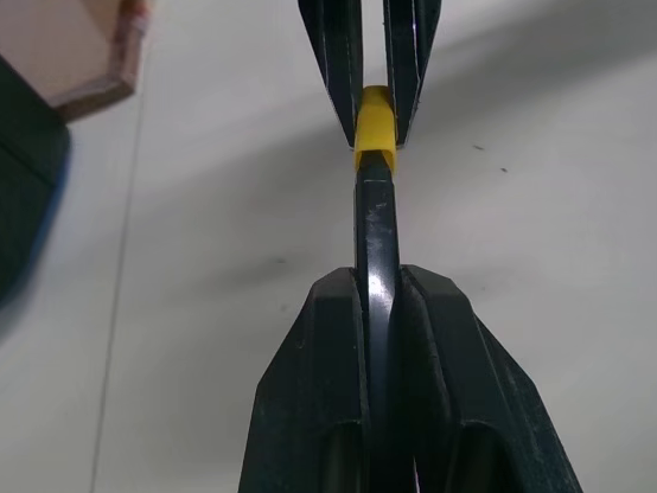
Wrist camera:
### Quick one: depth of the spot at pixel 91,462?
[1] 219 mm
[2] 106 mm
1

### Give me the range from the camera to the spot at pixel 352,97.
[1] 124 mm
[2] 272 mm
1

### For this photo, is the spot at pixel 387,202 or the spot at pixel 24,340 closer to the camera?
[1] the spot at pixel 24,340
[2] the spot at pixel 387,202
2

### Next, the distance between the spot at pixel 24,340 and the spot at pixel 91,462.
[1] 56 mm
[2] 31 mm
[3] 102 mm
3

